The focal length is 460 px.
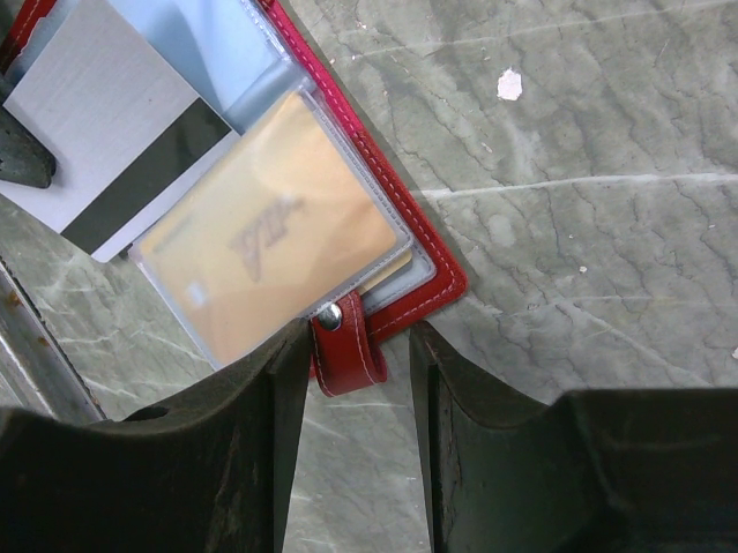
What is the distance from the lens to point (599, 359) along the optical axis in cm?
13.6

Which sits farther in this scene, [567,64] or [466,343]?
[466,343]

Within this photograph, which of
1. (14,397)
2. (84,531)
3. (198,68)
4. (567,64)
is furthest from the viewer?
(14,397)

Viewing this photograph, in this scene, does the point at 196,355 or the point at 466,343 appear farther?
the point at 196,355

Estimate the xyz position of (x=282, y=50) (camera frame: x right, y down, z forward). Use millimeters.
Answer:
(-25, -65, 129)

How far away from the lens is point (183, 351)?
0.190m

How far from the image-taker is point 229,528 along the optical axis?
0.071 metres

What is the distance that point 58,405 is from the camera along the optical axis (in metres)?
0.238

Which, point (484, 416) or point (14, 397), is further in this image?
point (14, 397)

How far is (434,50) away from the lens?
0.402 ft

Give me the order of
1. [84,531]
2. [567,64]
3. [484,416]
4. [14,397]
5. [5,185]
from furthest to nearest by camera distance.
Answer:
[14,397], [5,185], [567,64], [484,416], [84,531]

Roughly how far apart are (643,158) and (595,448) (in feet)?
0.356

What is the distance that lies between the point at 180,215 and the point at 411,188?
0.079m

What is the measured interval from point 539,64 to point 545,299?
0.215ft

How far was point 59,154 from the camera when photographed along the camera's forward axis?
0.149 meters

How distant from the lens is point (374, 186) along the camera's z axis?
0.129m

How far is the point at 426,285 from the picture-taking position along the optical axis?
5.43 inches

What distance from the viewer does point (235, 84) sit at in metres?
0.134

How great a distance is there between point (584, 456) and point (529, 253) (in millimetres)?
106

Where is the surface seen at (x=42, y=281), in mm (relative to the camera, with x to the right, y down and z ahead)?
(-147, 2, 204)

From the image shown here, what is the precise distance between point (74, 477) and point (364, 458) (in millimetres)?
151

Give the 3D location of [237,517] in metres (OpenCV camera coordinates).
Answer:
(-0.021, 0.038, 0.072)

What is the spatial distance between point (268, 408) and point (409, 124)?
0.087 m
